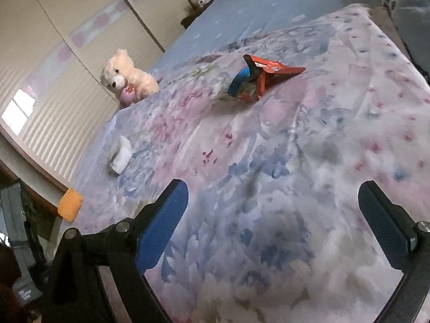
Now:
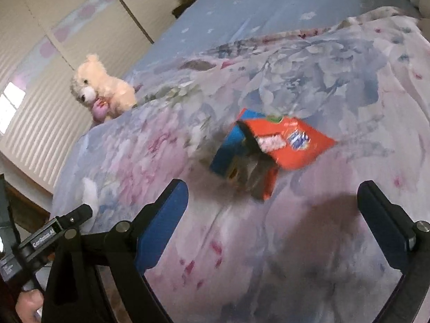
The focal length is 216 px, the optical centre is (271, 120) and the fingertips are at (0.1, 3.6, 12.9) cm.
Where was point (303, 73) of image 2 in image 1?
[285, 46]
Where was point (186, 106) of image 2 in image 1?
[208, 76]
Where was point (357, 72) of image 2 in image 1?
[317, 40]
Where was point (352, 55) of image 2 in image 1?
[316, 32]
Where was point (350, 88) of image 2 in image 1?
[311, 48]
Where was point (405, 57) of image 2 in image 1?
[349, 29]
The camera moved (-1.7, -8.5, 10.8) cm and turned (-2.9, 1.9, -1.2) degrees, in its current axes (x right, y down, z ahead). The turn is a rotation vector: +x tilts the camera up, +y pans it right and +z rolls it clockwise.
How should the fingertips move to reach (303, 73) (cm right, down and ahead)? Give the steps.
Same point in image 1: (285, 46)
Lens distortion: too large to triangulate
Depth ≈ 20.7 cm
Right of the camera = (x − centre x) × depth ÷ focal length = (303 − 271) × 20.7 ÷ 216 = 3.1 cm
Down from the camera = (y − centre y) × depth ÷ focal length = (73 − 120) × 20.7 ÷ 216 = -4.5 cm
Offset = (right, down, depth) − fingertips = (3.1, -4.5, 20.7) − (0.1, 3.6, 12.9) = (3.0, -8.1, 7.8) cm
Between the fingers? no
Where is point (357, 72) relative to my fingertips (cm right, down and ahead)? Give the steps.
Same point in image 1: (317, 40)
Lens distortion: small
Without the rotation = (317, 40) rotated by (2.9, -1.9, 1.2) degrees = (312, 29)
Shift in x = 312 − 357 = -45 px
Pixels from centre = 312 − 271 = 41 px
Depth = (focal length × move right − pixels from centre × move ahead) ÷ shift = (216 × (-1.7) − 41 × 10.8) ÷ (-45) = (-367.2 − 442.8) ÷ (-45) = -810 ÷ (-45) = 18.0 cm
Right of the camera ≈ 7.7 cm
Down from the camera ≈ -4.3 cm
Offset = (right, down, depth) − fingertips = (7.7, -4.3, 18.0) − (0.1, 3.6, 12.9) = (7.6, -7.9, 5.1) cm
Between the fingers? no
